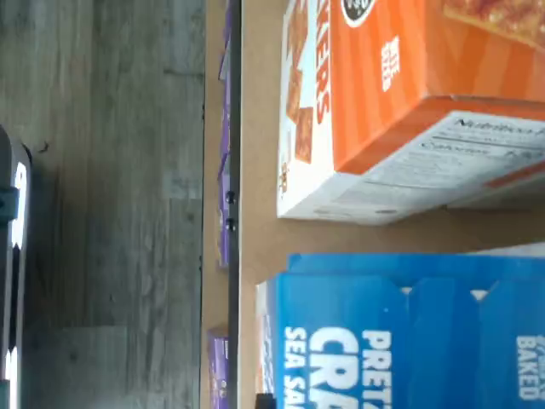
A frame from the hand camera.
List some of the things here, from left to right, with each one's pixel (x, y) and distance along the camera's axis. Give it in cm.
- purple box: [217, 337]; 77.0 cm
- purple box: [224, 175]; 80.1 cm
- purple box: [224, 68]; 97.2 cm
- purple box: [225, 142]; 81.2 cm
- orange cracker box: [391, 111]; 14.7 cm

